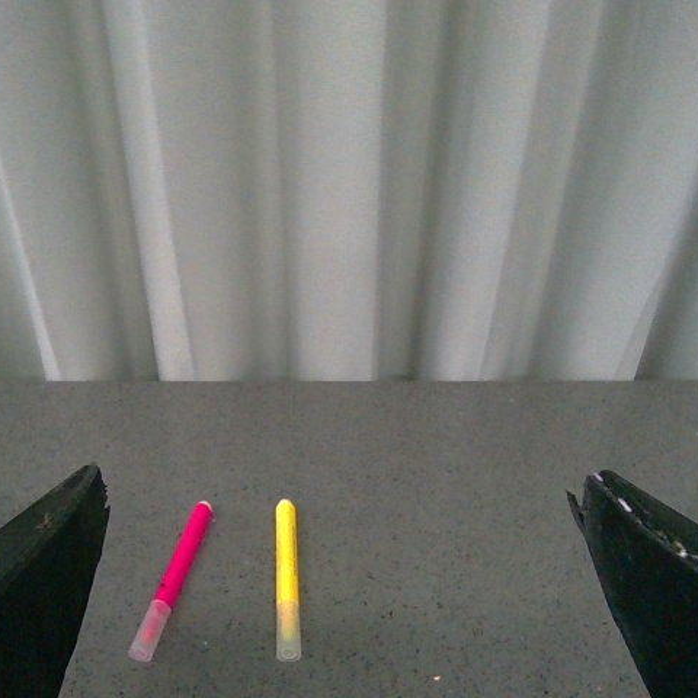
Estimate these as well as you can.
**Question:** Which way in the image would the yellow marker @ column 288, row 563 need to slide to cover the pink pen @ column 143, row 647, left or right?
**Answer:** Left

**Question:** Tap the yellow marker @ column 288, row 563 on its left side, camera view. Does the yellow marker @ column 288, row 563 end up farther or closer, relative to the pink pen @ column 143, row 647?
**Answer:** Farther

